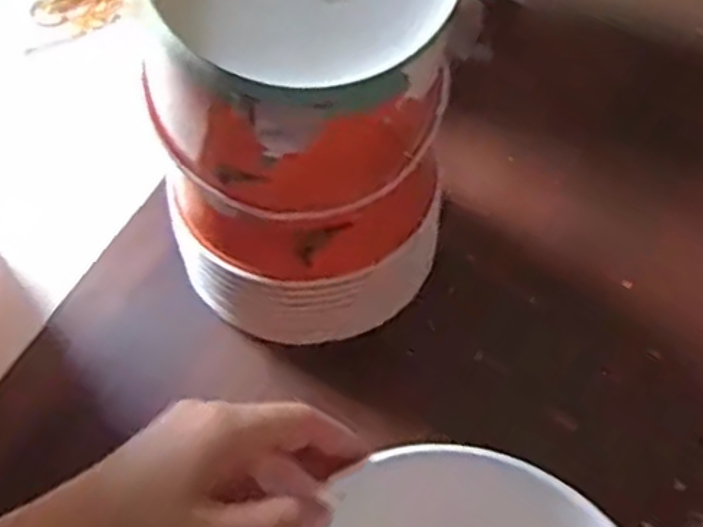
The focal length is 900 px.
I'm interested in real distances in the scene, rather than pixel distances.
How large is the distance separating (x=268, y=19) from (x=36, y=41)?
1.452 feet

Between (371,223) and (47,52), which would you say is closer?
(371,223)

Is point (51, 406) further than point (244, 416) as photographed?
Yes

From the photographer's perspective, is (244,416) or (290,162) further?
(290,162)

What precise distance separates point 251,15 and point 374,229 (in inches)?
7.59

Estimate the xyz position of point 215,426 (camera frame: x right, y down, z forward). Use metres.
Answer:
(-0.050, 0.059, 0.332)

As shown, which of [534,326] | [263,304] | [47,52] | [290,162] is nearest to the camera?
[290,162]

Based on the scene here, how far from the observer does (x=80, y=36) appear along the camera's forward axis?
73.0cm

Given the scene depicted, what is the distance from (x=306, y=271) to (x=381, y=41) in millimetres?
191

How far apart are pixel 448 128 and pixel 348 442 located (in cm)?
32.7

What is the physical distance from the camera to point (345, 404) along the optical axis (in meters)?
0.577

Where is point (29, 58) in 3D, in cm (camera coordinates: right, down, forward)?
(-25.7, -16.4, 70.7)

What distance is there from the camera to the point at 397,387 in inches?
22.67

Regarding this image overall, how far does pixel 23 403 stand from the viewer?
0.540 metres

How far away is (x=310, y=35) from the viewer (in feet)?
1.124

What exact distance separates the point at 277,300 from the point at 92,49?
33.5cm

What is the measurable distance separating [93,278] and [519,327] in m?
0.277

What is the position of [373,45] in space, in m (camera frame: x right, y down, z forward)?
(0.008, -0.084, 0.344)

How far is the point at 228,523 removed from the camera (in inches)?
12.78

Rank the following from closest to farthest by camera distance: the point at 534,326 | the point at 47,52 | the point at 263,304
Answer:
the point at 263,304
the point at 534,326
the point at 47,52

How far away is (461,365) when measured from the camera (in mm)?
575

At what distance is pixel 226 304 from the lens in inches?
21.02

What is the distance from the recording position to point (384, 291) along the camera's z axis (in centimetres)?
54.4
